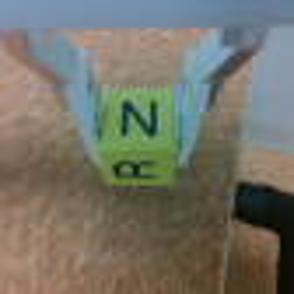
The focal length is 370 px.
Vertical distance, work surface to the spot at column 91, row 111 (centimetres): 6
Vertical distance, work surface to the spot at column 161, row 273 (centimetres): 0
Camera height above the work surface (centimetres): 18
